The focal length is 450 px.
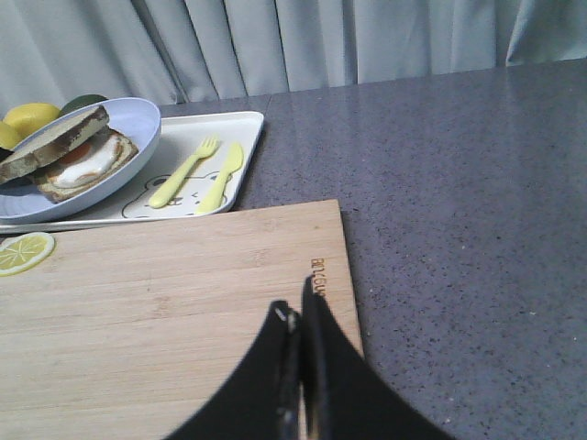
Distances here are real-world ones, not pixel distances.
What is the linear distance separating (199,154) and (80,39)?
0.333 meters

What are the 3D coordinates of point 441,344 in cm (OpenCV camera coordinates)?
(9.8, 8.8, 29.5)

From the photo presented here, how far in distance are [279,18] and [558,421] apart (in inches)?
24.13

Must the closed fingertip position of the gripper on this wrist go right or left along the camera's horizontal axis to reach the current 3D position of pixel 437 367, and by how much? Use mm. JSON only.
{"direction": "right", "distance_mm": 88}

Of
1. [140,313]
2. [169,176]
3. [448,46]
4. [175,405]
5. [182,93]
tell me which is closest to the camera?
[175,405]

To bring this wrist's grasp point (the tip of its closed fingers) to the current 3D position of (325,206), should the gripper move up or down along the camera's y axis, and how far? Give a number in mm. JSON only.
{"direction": "up", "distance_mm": 34}

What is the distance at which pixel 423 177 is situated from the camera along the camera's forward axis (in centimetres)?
46.7

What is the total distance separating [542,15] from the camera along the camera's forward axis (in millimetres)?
662

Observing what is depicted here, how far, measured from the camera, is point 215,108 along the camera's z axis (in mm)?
728

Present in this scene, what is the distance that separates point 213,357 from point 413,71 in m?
0.579

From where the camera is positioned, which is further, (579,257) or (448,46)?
(448,46)

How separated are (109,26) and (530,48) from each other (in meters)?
0.649

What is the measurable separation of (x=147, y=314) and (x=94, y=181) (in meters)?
0.211

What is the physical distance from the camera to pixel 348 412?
67 millimetres

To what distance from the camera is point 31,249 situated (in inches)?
16.37

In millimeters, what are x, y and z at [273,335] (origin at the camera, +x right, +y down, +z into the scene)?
(-3, 26, 92)

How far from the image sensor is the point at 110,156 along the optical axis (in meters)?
0.498

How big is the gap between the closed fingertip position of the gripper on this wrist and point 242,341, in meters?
0.194

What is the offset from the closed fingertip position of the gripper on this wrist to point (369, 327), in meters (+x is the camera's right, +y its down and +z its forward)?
(0.052, 0.050, 0.198)

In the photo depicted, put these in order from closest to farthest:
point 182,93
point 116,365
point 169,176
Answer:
point 116,365 → point 169,176 → point 182,93

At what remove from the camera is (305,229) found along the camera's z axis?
39.0cm

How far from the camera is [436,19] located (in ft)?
2.194

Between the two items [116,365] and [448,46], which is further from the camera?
[448,46]

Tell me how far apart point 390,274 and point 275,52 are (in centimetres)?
47.3

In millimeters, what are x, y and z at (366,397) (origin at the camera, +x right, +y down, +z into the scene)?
(12, 29, 71)

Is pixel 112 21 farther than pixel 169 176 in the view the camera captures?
Yes

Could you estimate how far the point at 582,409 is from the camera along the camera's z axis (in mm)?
247
